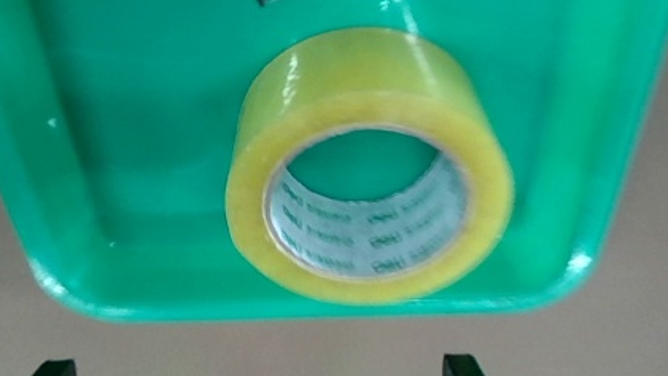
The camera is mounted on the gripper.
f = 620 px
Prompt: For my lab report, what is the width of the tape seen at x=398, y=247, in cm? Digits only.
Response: 10.3

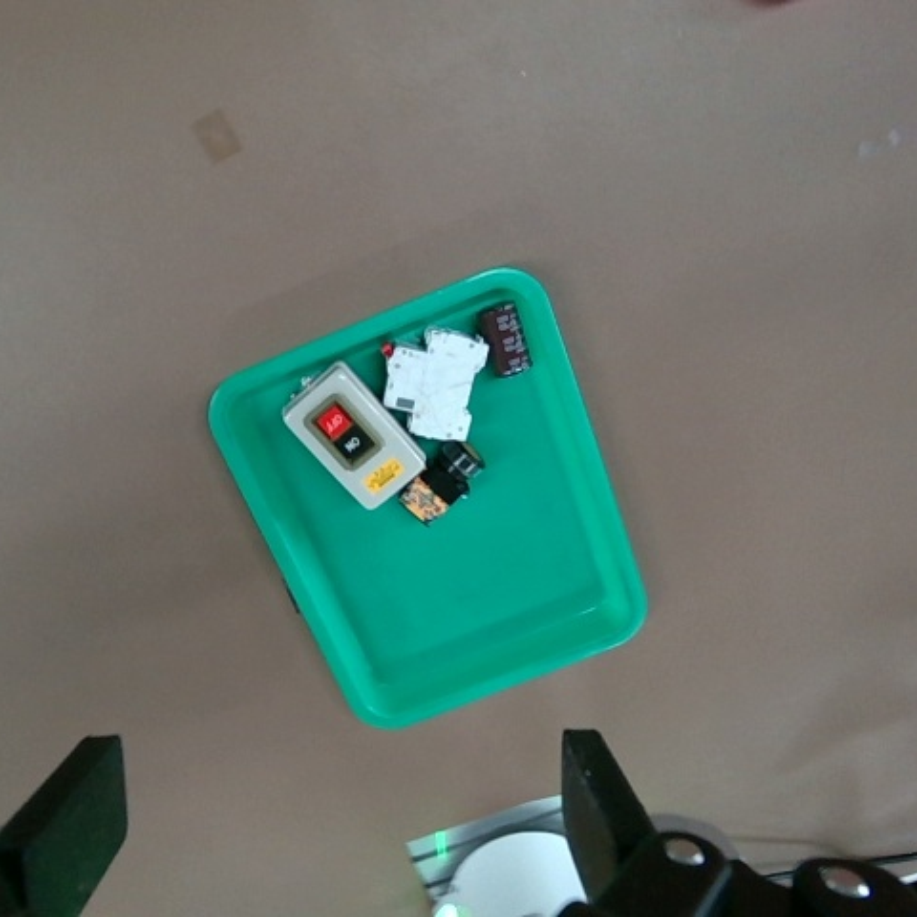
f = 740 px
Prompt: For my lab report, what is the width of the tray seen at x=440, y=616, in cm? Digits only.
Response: 26.3

